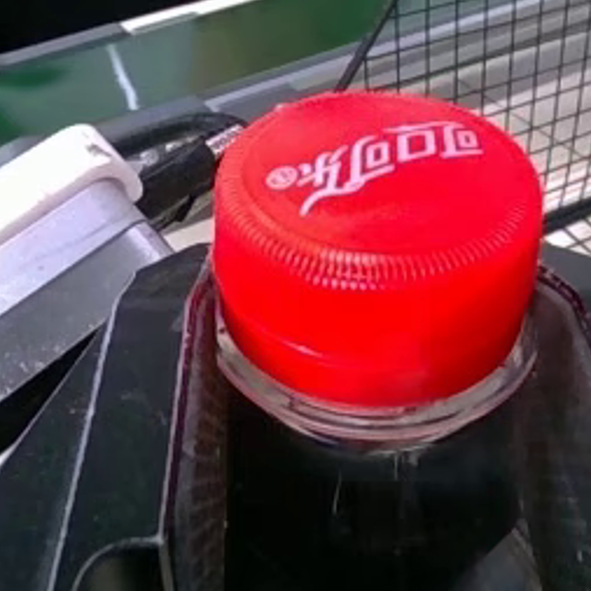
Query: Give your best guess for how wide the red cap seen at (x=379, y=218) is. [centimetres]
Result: Approximately 2.5cm
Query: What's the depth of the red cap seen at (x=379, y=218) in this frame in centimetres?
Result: Approximately 7.0cm
